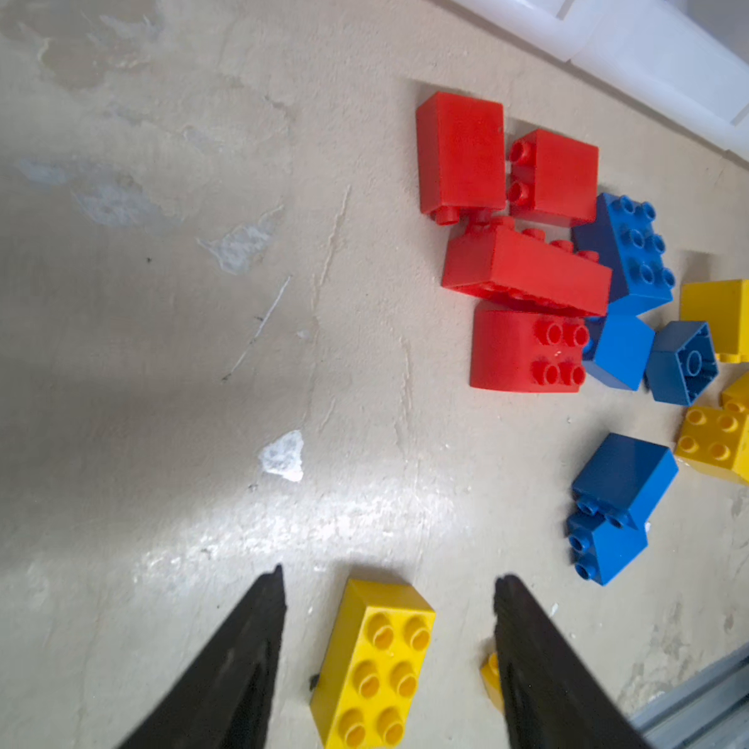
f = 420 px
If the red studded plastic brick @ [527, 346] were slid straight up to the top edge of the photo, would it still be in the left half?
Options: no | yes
no
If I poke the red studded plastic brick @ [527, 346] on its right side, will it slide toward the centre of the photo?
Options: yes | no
yes
